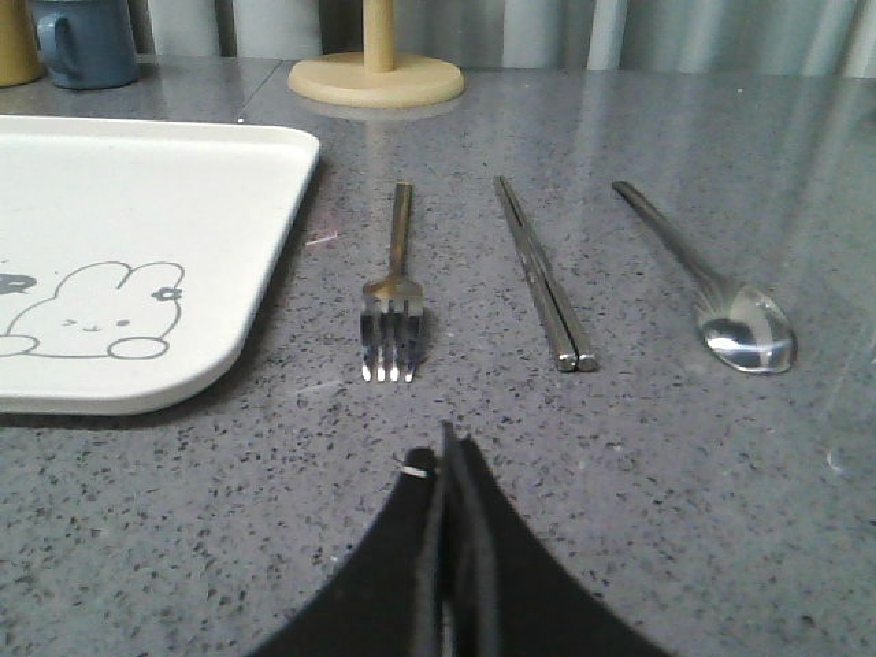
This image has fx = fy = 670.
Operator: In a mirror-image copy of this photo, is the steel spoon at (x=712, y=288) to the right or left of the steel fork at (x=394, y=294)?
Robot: Left
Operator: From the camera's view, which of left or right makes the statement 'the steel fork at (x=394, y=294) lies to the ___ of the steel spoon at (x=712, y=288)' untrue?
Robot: Right
